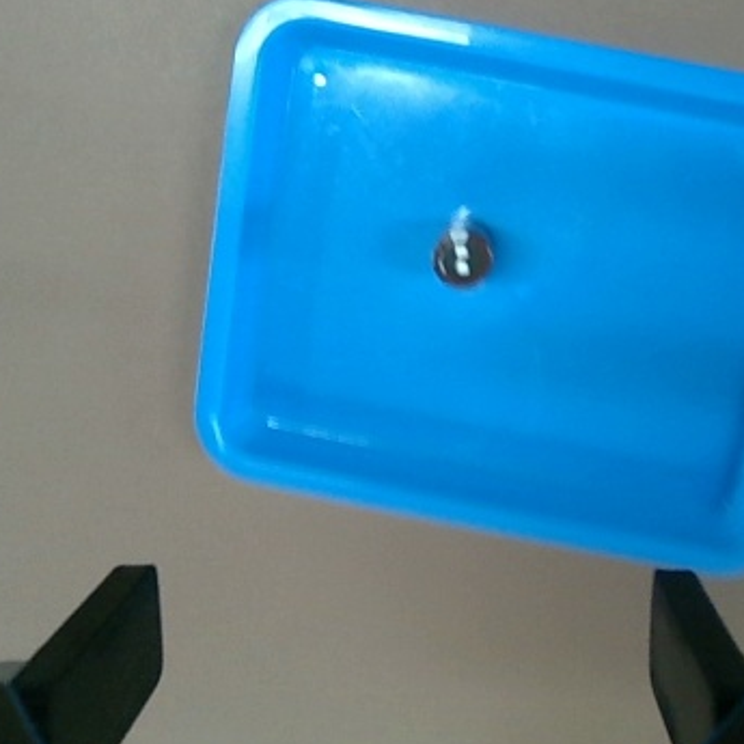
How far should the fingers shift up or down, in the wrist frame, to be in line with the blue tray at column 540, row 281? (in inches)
1.8 inches up.
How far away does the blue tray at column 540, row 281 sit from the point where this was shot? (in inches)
Depth: 18.0 inches.
